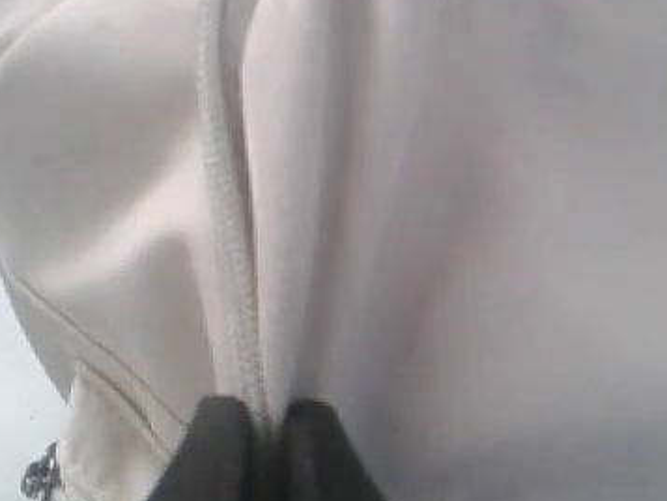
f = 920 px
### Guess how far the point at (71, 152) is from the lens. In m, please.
0.169 m

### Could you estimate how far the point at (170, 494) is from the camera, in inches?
3.6 in

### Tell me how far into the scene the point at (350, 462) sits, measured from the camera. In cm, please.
10.1 cm

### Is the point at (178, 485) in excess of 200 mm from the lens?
nope

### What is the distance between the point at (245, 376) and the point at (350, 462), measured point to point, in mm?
25 mm

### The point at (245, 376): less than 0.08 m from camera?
nope

